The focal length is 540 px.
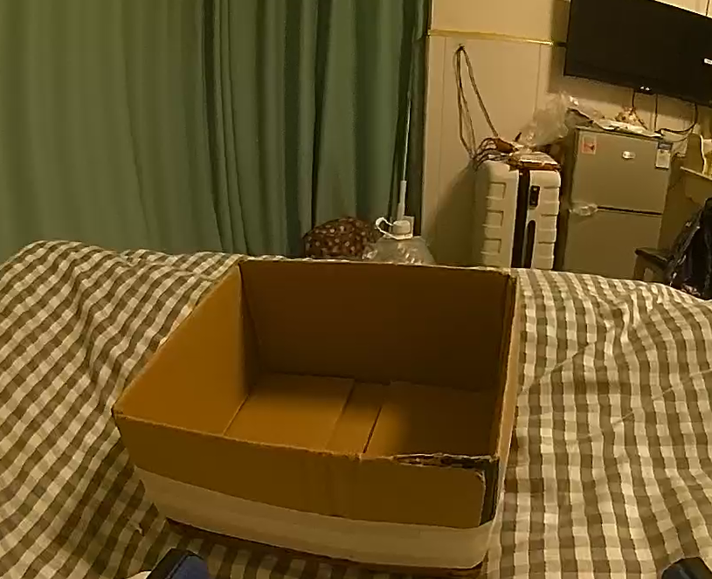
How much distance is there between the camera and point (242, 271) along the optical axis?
436 millimetres

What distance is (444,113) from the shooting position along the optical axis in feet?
7.38

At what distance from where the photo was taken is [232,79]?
226.0 centimetres

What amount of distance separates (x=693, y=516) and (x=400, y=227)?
1629mm

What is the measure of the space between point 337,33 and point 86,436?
222.4cm

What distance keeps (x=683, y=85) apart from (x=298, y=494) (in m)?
2.50

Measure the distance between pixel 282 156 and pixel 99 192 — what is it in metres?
1.14

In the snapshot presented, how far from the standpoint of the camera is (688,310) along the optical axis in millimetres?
435

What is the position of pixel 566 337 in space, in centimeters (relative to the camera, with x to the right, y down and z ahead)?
(18.6, 3.9, 45.3)

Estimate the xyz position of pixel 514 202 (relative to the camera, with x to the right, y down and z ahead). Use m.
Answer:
(0.566, -0.332, 1.897)

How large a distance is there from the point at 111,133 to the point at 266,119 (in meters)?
0.99

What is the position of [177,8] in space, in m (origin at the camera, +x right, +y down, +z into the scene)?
(-0.731, -1.141, 1.856)

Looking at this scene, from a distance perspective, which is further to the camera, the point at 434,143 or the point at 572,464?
the point at 434,143

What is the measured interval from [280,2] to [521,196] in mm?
1386

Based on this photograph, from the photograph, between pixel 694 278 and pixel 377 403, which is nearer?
pixel 377 403

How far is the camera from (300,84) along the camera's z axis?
7.570 feet

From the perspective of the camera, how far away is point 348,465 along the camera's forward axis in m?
0.24

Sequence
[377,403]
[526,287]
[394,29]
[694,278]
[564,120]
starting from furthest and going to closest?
1. [394,29]
2. [564,120]
3. [694,278]
4. [526,287]
5. [377,403]

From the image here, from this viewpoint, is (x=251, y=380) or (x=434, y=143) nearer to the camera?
(x=251, y=380)

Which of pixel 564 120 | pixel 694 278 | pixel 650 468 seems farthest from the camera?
pixel 564 120

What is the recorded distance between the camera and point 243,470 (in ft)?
0.87

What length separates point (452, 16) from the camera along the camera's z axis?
211.2cm

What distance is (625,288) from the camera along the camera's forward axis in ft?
1.86
